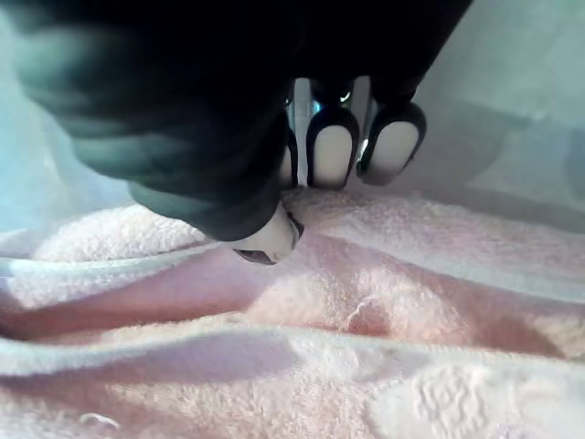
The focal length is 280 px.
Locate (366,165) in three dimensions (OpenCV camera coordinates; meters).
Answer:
(0.031, -0.024, 0.103)

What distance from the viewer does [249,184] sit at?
0.07 m

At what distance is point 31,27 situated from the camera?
37 mm

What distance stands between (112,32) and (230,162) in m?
0.03

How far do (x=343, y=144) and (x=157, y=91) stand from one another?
2.71 inches

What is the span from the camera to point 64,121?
0.05 meters

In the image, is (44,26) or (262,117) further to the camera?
(262,117)

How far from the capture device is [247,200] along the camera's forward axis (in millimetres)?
72

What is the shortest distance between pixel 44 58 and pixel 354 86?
3.56 inches

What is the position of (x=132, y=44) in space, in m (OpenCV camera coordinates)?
(-0.022, -0.026, 0.039)

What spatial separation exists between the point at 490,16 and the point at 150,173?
0.484 ft

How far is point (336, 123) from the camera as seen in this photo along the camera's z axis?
0.303ft

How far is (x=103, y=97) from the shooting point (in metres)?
0.04

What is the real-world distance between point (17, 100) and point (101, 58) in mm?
145

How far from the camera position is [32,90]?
0.04 metres

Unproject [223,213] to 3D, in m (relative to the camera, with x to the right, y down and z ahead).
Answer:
(-0.016, -0.004, 0.072)

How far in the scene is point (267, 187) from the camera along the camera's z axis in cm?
7.5

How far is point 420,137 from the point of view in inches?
3.72
